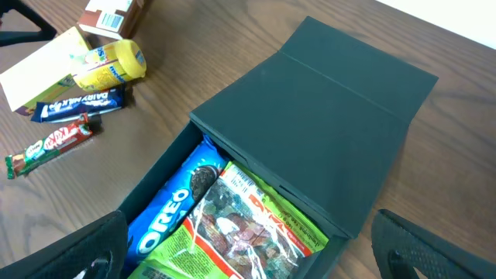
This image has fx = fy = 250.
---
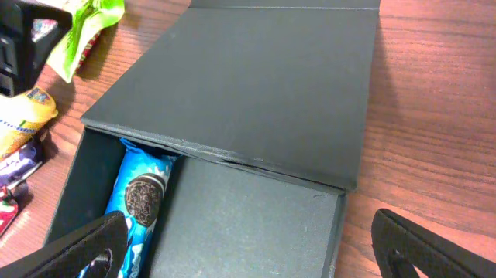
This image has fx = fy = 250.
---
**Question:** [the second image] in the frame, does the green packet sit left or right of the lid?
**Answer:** left

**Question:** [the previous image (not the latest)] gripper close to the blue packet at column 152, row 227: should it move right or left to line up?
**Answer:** left

